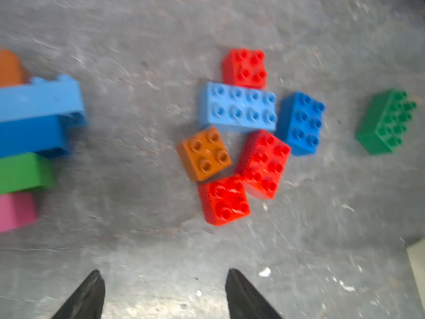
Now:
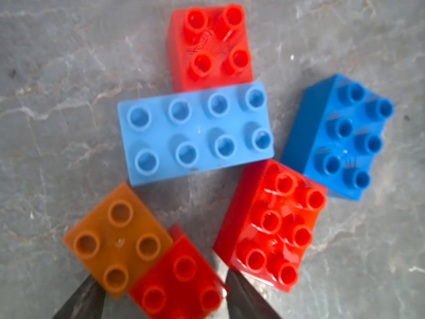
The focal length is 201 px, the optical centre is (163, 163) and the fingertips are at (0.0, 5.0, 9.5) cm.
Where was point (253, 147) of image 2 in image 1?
[267, 120]
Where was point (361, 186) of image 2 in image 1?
[315, 144]
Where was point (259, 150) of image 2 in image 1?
[270, 122]
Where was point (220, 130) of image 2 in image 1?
[252, 109]
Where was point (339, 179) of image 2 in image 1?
[304, 142]
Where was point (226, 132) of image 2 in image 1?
[255, 110]
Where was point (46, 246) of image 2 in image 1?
[152, 157]
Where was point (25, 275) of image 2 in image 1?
[140, 171]
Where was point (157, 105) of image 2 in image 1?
[227, 87]
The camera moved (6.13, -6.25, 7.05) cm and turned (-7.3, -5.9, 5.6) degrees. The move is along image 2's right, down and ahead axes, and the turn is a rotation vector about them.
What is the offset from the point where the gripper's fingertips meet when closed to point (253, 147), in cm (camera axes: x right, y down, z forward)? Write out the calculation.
Match in image 1: (267, 120)
Lens distortion: small
With the camera's turn undone = (267, 120) rotated by (7.3, 5.9, -5.6) degrees = (293, 76)
Disparity in y = 76 − 147 = -71 px
Pixels from centre = 76 − 163 = -87 px
Depth = (focal length × move down − pixels from centre × move ahead) ÷ disparity = (201 × (-6.25) − (-87) × 7.05) ÷ (-71) = (-1256.25 − (-613.35)) ÷ (-71) = -642.9 ÷ (-71) = 9.1 cm
Right of the camera = (x − centre x) × depth ÷ focal length = (253 − 163) × 9.1 ÷ 201 = 4.1 cm
Down from the camera = (y − centre y) × depth ÷ focal length = (147 − 163) × 9.1 ÷ 201 = -0.7 cm
From the fingertips = (right, down, depth) − fingertips = (4.1, -0.7, 9.1) − (0.0, 5.0, 9.5) = (4.1, -5.7, -0.4) cm
Between the fingers? no
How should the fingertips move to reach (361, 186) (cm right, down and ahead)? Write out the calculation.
Match in image 1: (315, 144)
Lens distortion: small
With the camera's turn undone = (315, 144) rotated by (7.3, 5.9, -5.6) degrees = (351, 97)
Disparity in y = 97 − 186 = -89 px
Pixels from centre = 97 − 163 = -66 px
Depth = (focal length × move down − pixels from centre × move ahead) ÷ disparity = (201 × (-6.25) − (-66) × 7.05) ÷ (-89) = (-1256.25 − (-465.3)) ÷ (-89) = -790.95 ÷ (-89) = 8.9 cm
Right of the camera = (x − centre x) × depth ÷ focal length = (361 − 163) × 8.9 ÷ 201 = 8.8 cm
Down from the camera = (y − centre y) × depth ÷ focal length = (186 − 163) × 8.9 ÷ 201 = 1.0 cm
From the fingertips = (right, down, depth) − fingertips = (8.8, 1.0, 8.9) − (0.0, 5.0, 9.5) = (8.8, -4.0, -0.6) cm
Between the fingers? no
